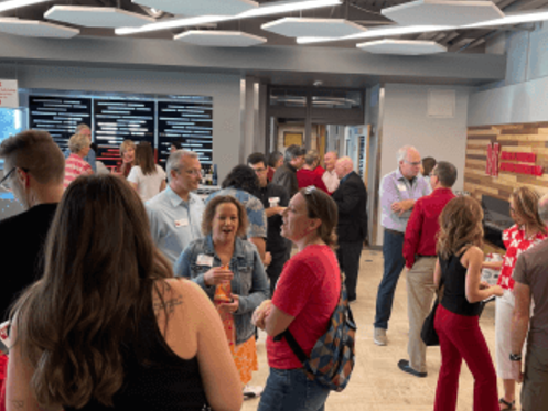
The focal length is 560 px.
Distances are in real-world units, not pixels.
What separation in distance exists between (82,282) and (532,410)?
7.85 feet

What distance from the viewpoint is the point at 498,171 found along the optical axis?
316 inches

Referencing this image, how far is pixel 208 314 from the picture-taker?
1279 mm

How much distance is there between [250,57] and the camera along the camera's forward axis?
28.6 feet

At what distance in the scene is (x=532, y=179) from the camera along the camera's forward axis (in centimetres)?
683

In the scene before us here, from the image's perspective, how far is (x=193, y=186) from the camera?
3546 mm

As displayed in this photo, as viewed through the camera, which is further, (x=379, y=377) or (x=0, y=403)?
(x=379, y=377)

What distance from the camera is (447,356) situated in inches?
131

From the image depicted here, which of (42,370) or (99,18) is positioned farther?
(99,18)

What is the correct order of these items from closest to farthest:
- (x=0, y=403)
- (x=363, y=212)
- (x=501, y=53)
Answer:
(x=0, y=403), (x=363, y=212), (x=501, y=53)

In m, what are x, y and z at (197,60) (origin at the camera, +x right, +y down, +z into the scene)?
(-1.17, -2.25, 8.70)

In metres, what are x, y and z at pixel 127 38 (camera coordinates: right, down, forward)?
(-2.23, -2.56, 8.68)

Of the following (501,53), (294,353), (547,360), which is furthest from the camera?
(501,53)

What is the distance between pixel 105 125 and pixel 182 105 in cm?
145

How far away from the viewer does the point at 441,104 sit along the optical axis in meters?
9.82

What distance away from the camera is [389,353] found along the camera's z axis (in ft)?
16.4

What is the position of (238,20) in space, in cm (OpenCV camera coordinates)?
(-58, -309, 937)

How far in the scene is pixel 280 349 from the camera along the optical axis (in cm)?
218

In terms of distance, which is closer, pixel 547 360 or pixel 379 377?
pixel 547 360

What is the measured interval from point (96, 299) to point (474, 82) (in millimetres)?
9100

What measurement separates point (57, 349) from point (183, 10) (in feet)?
16.7

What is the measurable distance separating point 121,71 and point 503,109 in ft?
20.7

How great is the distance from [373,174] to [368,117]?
173 centimetres
